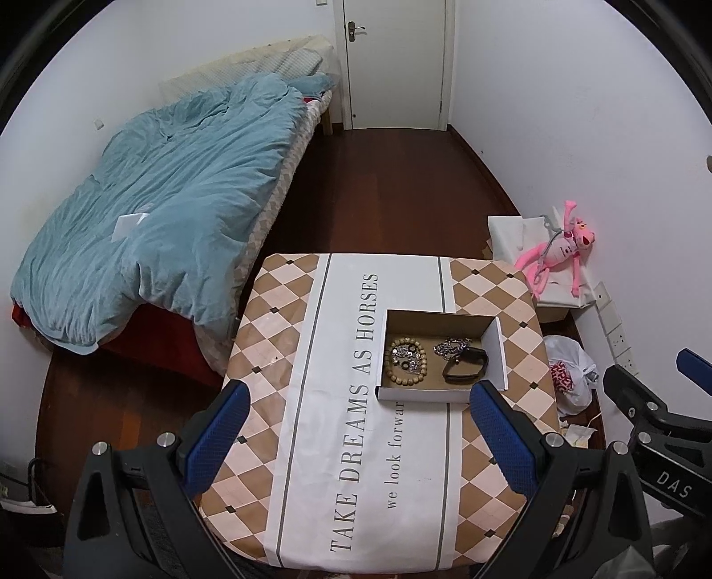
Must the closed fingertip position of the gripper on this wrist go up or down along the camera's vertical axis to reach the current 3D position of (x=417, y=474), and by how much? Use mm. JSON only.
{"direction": "down", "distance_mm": 208}

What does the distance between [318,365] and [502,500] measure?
1.207ft

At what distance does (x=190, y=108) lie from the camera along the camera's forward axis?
120.9 cm

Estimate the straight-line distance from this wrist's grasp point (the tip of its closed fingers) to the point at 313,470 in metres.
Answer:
0.296

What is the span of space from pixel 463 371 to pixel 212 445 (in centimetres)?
40.4

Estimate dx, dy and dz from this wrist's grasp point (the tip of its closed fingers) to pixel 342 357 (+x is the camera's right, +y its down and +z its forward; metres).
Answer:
(-0.024, 0.054, 0.307)

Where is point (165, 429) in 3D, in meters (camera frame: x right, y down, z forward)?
(-0.717, 0.474, 0.756)

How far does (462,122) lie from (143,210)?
2.227 m

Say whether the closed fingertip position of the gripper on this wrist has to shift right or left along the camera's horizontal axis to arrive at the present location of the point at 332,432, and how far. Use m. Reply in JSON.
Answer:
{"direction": "left", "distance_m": 0.036}

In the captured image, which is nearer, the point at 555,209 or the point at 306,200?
the point at 555,209

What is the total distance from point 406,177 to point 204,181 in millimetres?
1333

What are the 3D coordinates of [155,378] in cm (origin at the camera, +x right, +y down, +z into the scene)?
(-83.4, 31.4, 86.9)

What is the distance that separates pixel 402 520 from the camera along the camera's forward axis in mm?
286

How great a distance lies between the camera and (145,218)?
0.441 m

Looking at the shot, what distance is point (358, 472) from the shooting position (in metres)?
0.332

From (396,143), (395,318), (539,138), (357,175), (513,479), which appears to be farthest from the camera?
(396,143)

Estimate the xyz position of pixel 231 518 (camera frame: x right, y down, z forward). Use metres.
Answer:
(-0.190, 0.325, 0.282)

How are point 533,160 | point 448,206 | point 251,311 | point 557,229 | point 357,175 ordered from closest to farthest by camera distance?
point 251,311, point 557,229, point 533,160, point 448,206, point 357,175

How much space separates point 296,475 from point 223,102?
196.5cm

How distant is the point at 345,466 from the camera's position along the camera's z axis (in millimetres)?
338

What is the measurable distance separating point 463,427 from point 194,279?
51.0cm

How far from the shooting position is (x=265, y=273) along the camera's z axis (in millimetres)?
549

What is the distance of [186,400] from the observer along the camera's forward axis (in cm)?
82.7

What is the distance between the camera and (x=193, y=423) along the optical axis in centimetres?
7.5

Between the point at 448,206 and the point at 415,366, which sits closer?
the point at 415,366

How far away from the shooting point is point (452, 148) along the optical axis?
1.862 meters

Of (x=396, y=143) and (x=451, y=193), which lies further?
(x=396, y=143)
